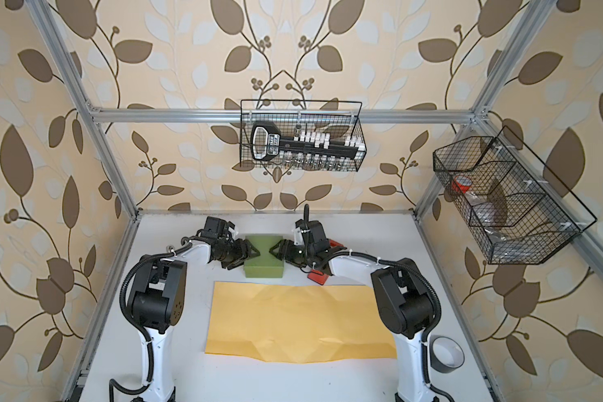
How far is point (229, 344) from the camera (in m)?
0.90
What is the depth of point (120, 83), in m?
0.88
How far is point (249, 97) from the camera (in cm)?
90.1
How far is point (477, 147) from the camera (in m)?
0.94
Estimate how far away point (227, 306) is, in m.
0.99
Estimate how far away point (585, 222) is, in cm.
62.8
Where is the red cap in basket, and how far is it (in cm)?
(463, 185), 81.9 cm
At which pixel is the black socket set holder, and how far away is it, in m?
(267, 142), 0.853 m
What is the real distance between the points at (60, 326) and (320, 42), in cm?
104.5
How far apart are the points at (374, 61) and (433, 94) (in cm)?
22.3
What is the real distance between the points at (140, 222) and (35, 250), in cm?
49.4
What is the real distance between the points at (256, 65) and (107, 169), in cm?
63.4
